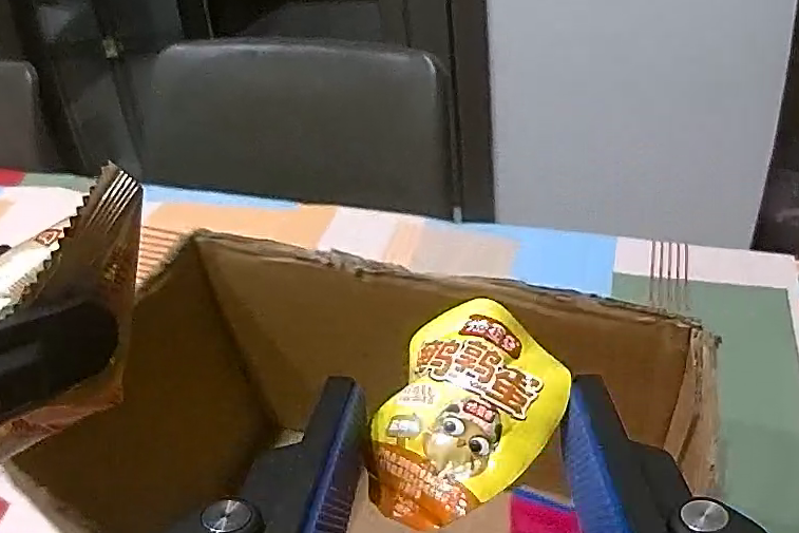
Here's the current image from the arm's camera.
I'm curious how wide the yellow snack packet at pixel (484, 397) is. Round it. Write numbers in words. Three centimetres
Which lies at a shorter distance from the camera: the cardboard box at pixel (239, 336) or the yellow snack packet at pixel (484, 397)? The yellow snack packet
